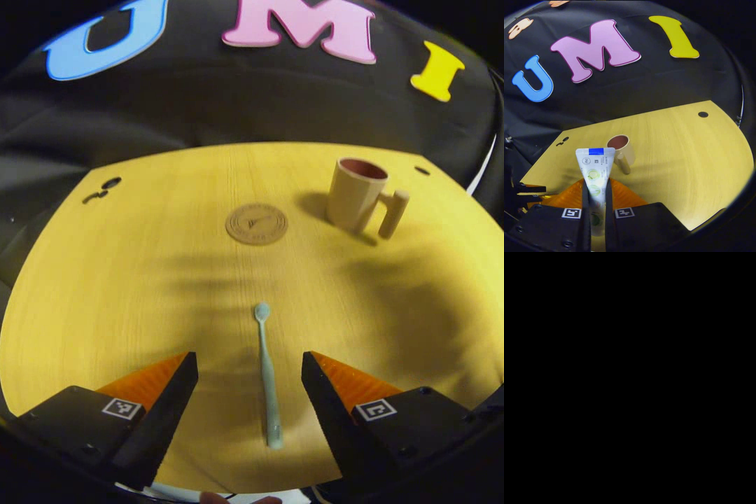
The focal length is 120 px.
Which sits closer to the camera, the spot at pixel (606, 182) or the table at (686, 157), in this frame? Tell me briefly.
It's the spot at pixel (606, 182).
What depth would a depth sensor at the camera report for the spot at pixel (597, 126) in m? A rough figure will do. Tell me briefly.
Its depth is about 0.71 m.
what is distance of the toothpaste at (595, 176) to the camera
In m, please. A rough figure will do. Tell me briefly.
It's roughly 0.11 m from the lens.
Depth estimate for the beige cup at (621, 149), please. In m, please. A rough figure will do. Tell me briefly.
It's 0.31 m away.
I want to know how far the spot at pixel (524, 57) is from the camera. In m, please. A rough figure will do. Tell me briefly.
Looks like 0.31 m.
Depth to the spot at pixel (618, 177), please. In m, please. A rough figure will do. Tell me briefly.
The spot at pixel (618, 177) sits about 0.34 m away.
Compute the depth of the spot at pixel (621, 211) in camera coordinates. In m, please. A rough figure will do. Tell me briefly.
Approximately 0.06 m.
Is distance camera to the spot at pixel (605, 70) smaller than 0.7 m? Return a boolean.
true
